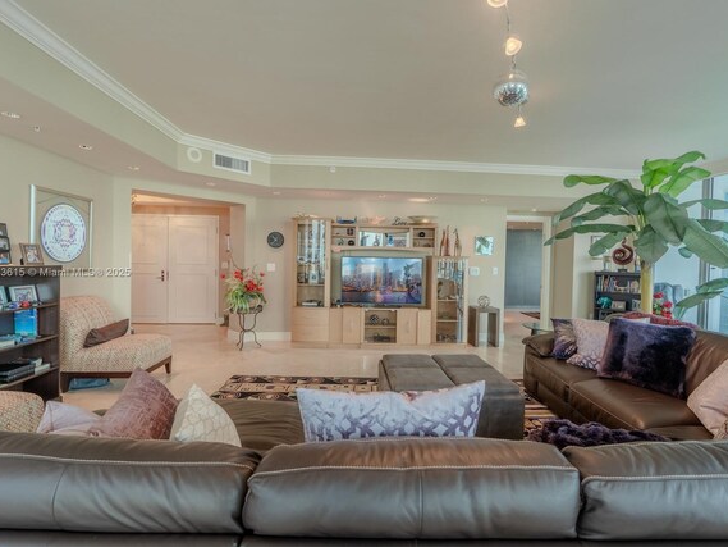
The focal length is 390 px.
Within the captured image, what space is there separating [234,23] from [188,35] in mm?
362

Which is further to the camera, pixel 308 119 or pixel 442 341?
pixel 442 341

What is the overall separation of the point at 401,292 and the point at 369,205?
1497 mm

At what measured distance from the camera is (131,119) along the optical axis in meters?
3.63

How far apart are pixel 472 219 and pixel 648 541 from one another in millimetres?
5829

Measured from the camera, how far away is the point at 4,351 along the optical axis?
3.25m

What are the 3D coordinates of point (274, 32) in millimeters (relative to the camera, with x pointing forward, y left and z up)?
(2479, 563, 1522)

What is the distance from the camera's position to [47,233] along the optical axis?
3.92m

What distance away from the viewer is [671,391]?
2.47 meters

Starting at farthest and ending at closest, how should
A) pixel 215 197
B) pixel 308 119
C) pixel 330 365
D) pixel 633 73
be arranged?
1. pixel 215 197
2. pixel 330 365
3. pixel 308 119
4. pixel 633 73

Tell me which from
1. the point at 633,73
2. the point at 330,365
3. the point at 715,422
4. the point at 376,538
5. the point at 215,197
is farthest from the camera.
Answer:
the point at 215,197

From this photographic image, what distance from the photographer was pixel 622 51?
8.36 ft

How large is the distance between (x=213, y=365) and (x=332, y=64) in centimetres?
365

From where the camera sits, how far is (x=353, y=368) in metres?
4.70

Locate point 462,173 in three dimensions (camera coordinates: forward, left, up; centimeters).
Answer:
(552, -142, 143)

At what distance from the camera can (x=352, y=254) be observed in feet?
20.9

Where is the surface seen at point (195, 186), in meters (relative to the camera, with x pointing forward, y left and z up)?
(5.44, 2.32, 1.20)

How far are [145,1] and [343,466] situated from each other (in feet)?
8.69

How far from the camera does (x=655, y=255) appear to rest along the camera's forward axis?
8.27 ft

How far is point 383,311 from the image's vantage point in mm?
6184

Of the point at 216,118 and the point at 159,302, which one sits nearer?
the point at 216,118

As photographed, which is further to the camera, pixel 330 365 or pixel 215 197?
pixel 215 197

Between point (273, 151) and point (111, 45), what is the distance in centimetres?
255
